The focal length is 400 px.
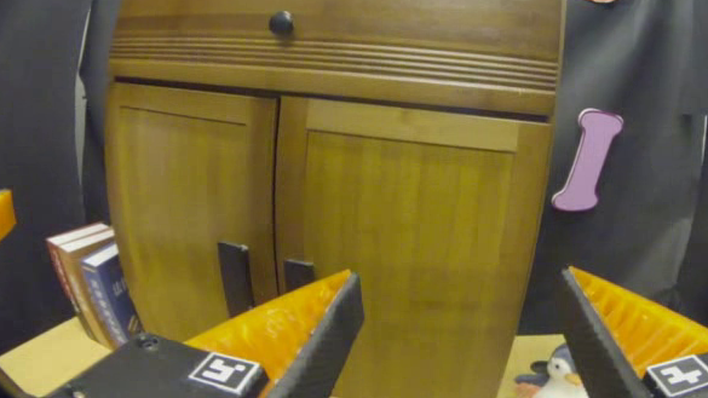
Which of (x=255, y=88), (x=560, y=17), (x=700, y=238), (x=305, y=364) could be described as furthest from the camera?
(x=700, y=238)

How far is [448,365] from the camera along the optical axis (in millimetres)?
442

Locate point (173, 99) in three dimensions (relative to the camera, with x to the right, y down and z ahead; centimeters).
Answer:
(-22.5, -11.8, 41.5)

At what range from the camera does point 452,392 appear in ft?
1.510

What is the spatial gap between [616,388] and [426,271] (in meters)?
0.331

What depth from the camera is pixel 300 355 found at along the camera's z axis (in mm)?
107

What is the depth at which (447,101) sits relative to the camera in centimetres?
34.5

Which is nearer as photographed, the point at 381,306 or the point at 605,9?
the point at 381,306

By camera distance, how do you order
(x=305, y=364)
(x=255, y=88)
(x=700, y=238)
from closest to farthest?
(x=305, y=364) < (x=255, y=88) < (x=700, y=238)

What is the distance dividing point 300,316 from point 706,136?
1.089m

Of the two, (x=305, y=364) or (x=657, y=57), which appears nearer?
(x=305, y=364)

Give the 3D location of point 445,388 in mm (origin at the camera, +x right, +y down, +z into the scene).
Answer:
(101, 301, 459)

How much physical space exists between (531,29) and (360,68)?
178mm

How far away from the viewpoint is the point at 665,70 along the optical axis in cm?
71.6

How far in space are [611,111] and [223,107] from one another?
881mm

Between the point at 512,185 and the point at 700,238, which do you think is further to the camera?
the point at 700,238

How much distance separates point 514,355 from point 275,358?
2.626 ft

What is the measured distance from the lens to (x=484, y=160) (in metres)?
0.353

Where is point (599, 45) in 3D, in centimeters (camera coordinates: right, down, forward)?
(60.5, -42.6, 74.1)

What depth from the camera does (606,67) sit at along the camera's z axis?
2.465 feet

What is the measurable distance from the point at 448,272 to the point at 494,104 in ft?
0.673

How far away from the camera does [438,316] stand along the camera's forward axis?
0.418 metres

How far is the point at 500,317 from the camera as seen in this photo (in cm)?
40.1
